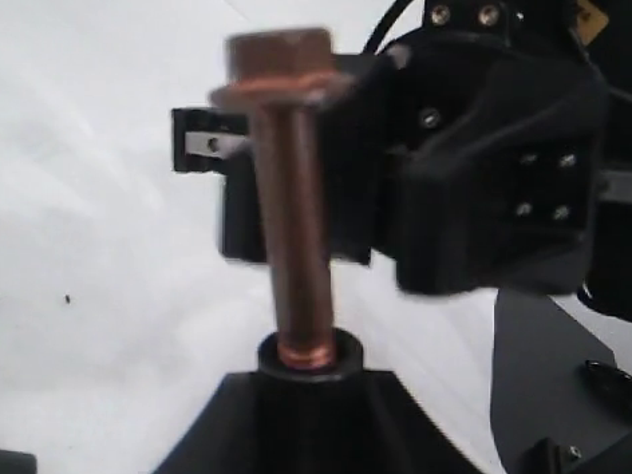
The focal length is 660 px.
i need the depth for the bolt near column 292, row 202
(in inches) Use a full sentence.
Relative to the camera, the bolt near column 292, row 202 sits at a depth of 3.6 in.
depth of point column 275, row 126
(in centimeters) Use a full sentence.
Point column 275, row 126 appears at a camera distance of 8.7 cm.
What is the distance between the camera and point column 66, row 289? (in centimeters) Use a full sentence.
In camera coordinates, point column 66, row 289 has a depth of 28.2 cm.
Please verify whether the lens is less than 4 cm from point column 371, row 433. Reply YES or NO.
NO.
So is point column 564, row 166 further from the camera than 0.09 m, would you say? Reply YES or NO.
YES.
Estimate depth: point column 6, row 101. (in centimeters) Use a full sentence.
Seen from the camera, point column 6, row 101 lies at a depth of 35.0 cm.
